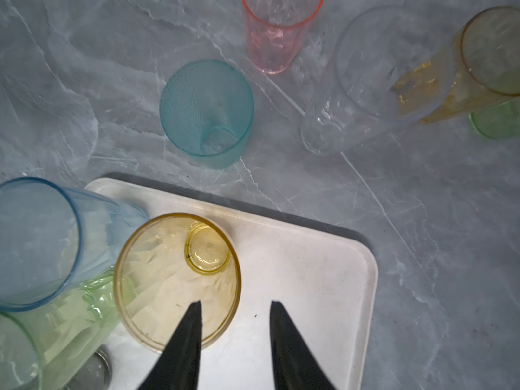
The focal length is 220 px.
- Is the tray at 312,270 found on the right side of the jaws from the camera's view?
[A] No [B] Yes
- B
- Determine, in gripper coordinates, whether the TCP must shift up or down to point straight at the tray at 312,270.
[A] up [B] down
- B
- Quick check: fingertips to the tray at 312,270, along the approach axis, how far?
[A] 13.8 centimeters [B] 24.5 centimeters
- A
